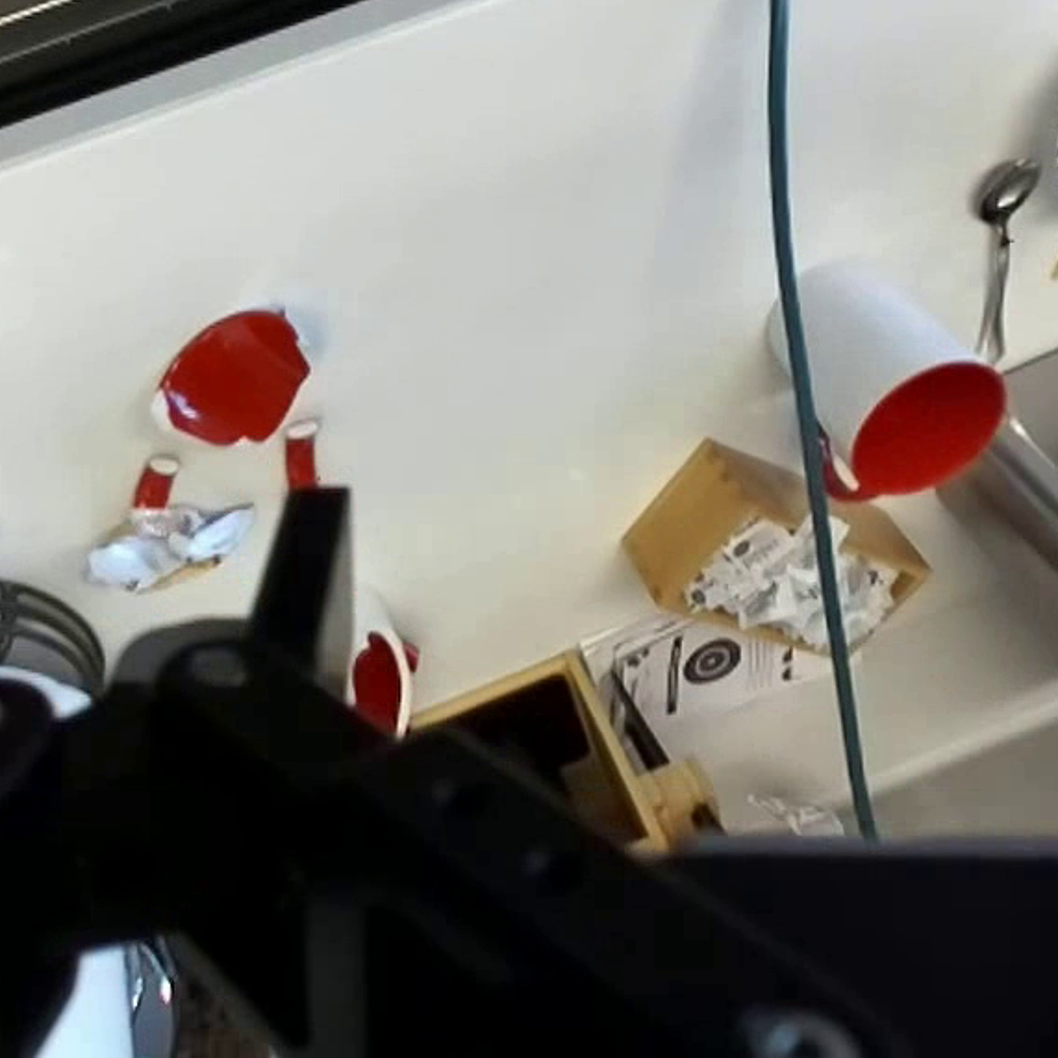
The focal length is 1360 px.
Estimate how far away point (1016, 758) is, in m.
0.936
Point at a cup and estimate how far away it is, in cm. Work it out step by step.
Pixel: (912, 397)
Edges: (893, 287), (924, 488)
Size in the image = √((924 − 893)² + (488 − 287)²) = 203 px
True size ≈ 10.8 cm
Depth = focal length × true size ÷ size in the image = 1360 × 10.8 ÷ 203 = 72.4 cm
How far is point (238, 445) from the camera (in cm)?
71.3
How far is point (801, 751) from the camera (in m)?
0.973
